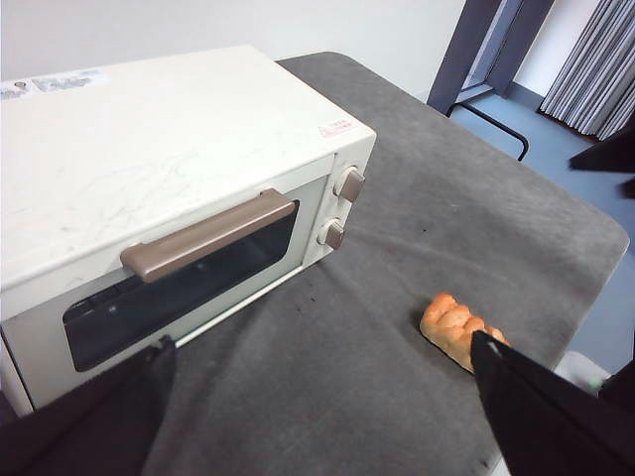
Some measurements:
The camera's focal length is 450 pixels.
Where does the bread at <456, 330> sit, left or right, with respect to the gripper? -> right
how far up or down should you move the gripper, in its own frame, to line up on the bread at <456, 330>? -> 20.9 centimeters down
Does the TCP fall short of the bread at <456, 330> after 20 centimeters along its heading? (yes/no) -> yes
